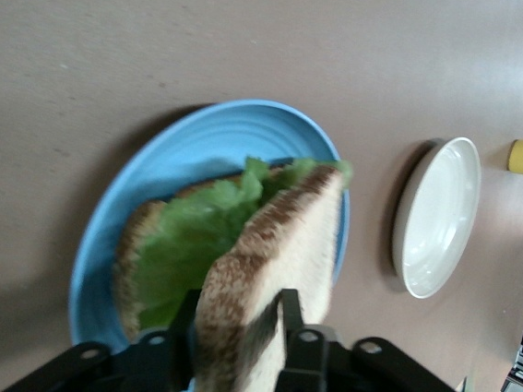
1. Would you say the cream-white plate at (439, 217) is left or right of the gripper?
right
2. Would you say the bottom toast at (128, 250) is left or right of the gripper?
left
3. Would you say the green lettuce leaf at (186, 250) is left or right of the gripper?
left
4. Would you say the top toast slice at (286, 245) is left or right of the gripper?
right
5. Would you say the blue plate at (200, 143) is left or right of the gripper?
left
